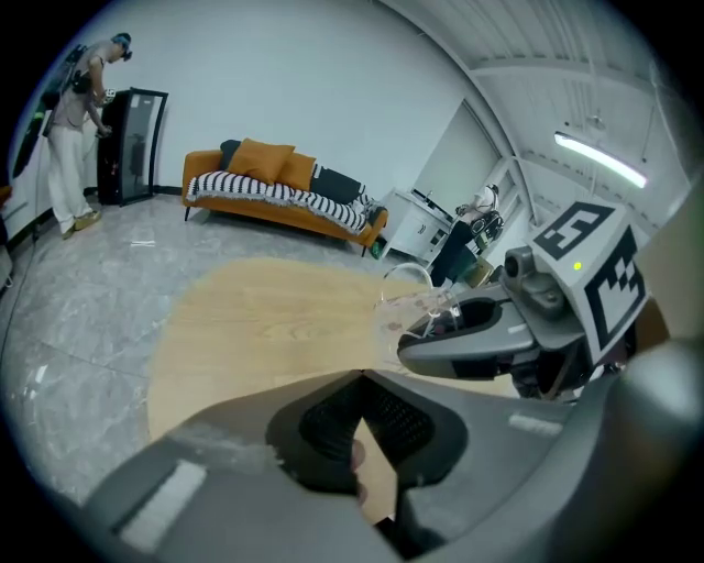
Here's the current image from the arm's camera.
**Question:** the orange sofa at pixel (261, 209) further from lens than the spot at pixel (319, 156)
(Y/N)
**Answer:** N.

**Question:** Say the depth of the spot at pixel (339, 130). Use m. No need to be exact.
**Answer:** 1.28m.

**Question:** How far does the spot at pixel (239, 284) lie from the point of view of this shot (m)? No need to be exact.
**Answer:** 0.27m.

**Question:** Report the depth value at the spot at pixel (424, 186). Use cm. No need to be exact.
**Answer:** 208cm.

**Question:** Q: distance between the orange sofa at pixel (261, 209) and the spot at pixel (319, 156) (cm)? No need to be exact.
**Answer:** 88cm.

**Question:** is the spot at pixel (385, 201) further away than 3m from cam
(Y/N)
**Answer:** N.

